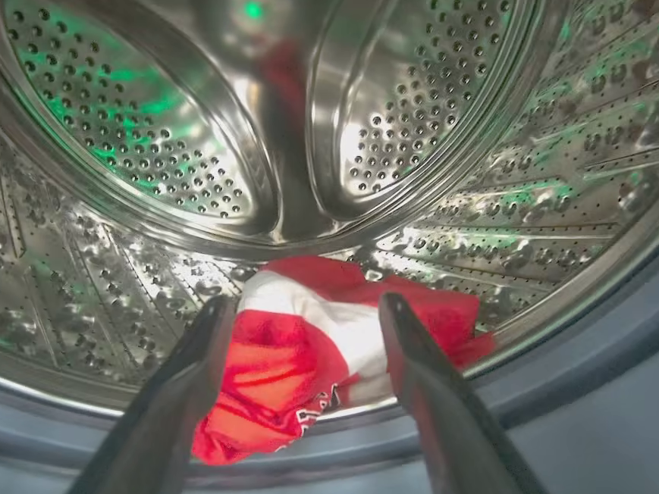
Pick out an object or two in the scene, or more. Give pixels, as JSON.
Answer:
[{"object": "bright red-and-white fabric garment", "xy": [289, 388]}]

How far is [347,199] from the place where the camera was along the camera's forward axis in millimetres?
440

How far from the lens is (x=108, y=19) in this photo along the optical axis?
33.3 cm

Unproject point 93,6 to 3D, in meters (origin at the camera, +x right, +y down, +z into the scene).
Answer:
(-0.212, -0.218, 0.325)

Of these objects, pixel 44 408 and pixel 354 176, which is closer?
pixel 44 408

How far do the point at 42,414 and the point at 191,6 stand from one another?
0.35 m

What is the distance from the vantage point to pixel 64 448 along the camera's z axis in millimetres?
149

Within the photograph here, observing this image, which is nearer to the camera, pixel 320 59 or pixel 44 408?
pixel 44 408

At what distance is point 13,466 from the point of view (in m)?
0.13

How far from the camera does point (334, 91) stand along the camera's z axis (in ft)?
1.28

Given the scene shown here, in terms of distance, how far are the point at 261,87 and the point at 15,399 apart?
13.23 inches

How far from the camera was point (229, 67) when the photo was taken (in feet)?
1.22

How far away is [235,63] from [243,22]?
3.7 cm

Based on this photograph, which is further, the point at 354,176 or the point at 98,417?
the point at 354,176

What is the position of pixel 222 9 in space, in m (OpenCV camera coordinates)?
(-0.097, -0.217, 0.340)

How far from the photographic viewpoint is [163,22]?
0.34m

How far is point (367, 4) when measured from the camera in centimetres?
35.1

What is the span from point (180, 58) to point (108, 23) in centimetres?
6.7
